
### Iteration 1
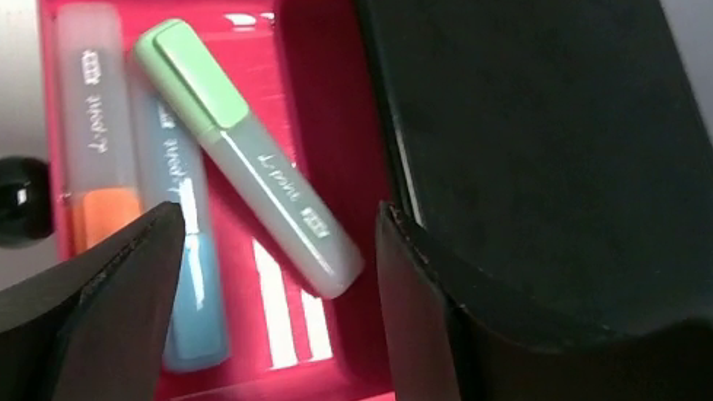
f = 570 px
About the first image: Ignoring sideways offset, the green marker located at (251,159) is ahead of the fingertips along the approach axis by 45 millimetres.

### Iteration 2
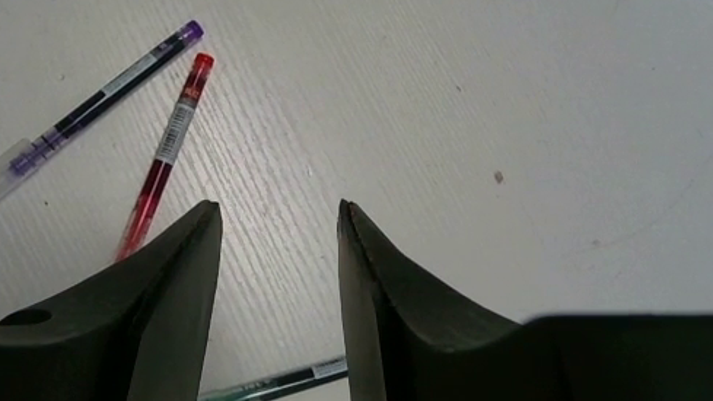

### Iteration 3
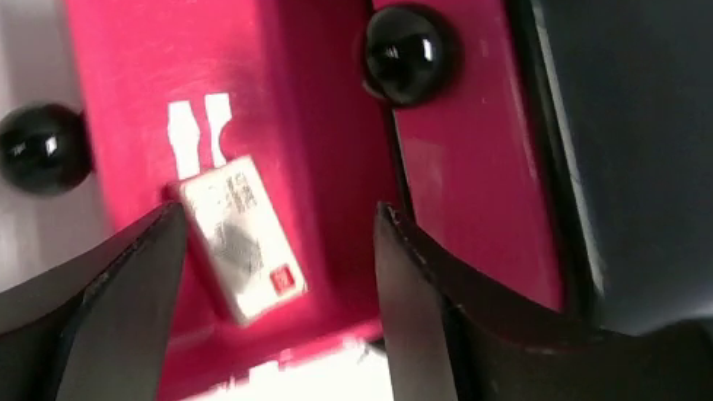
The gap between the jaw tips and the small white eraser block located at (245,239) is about 53 millimetres.
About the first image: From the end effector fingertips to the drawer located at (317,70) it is 94 millimetres.
